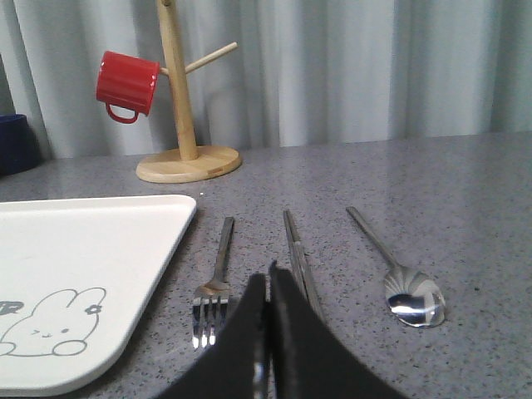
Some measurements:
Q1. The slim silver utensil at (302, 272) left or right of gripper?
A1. Right

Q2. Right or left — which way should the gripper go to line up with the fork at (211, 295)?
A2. Left

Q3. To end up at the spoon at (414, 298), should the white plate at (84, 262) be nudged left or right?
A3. Right

